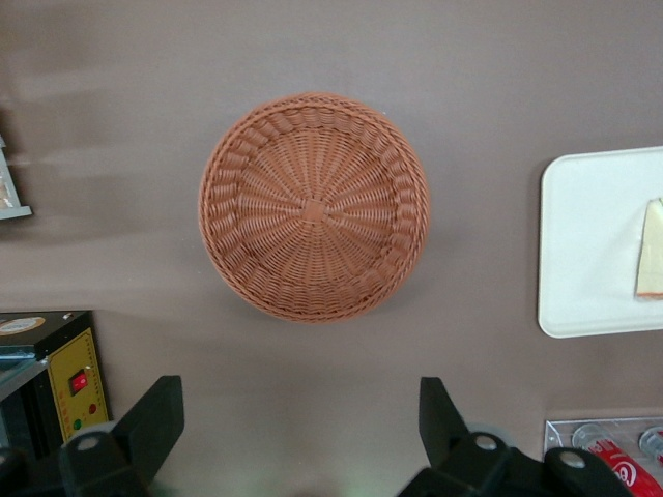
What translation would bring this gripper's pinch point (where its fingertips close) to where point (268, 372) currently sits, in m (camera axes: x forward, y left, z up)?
(0.458, 0.089, -0.131)

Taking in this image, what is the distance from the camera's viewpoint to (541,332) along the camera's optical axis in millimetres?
603

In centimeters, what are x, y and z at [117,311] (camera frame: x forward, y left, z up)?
(60.1, 32.6, -8.6)

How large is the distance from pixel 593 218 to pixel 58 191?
75.1 cm

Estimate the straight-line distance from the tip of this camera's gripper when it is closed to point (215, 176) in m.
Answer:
0.40

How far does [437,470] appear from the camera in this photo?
0.09 meters

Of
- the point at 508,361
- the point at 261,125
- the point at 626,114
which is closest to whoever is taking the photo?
the point at 261,125

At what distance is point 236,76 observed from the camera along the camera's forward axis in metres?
0.52

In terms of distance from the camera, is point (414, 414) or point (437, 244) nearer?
point (437, 244)

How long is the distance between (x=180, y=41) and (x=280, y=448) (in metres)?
0.62

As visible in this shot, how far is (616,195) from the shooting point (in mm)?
552

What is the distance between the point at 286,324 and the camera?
603 millimetres

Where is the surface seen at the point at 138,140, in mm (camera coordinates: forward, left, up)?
(544, 267, 155)

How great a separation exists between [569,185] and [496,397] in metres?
0.34

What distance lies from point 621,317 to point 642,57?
1.170 feet

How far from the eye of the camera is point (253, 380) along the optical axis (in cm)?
62.5

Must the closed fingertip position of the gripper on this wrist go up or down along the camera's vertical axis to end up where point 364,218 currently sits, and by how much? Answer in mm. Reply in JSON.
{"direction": "up", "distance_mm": 100}

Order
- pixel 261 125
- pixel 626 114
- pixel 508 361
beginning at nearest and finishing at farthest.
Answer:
1. pixel 261 125
2. pixel 626 114
3. pixel 508 361

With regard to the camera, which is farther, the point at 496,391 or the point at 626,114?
the point at 496,391

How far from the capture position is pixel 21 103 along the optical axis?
1.753 ft

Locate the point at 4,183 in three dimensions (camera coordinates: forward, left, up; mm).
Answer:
(532, 439, 94)

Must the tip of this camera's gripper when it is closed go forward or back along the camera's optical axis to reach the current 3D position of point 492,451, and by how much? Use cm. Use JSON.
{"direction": "back", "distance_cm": 6.4}

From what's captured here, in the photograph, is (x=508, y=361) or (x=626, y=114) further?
(x=508, y=361)

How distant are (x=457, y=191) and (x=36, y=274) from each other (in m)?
0.62

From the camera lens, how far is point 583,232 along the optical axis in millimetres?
564

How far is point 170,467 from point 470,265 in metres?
0.58

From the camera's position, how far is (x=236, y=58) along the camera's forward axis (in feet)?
1.70
